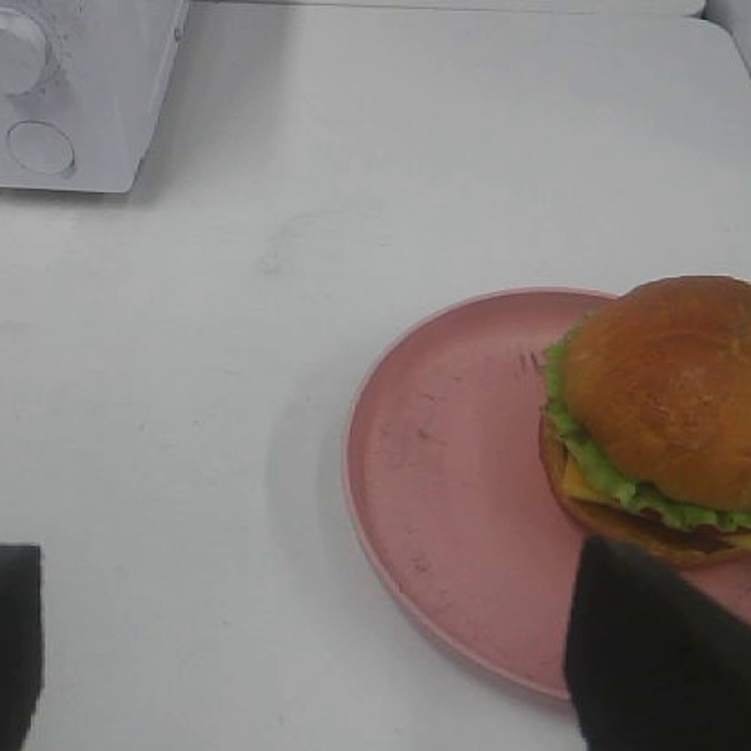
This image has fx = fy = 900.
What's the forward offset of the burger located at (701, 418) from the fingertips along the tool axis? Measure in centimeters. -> About 19.8 cm along the axis.
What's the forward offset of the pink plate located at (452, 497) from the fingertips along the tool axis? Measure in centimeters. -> About 25.2 cm along the axis.
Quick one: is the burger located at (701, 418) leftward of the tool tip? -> no
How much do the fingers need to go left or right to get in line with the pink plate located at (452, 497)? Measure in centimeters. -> Estimate: 7.0 cm to the right.
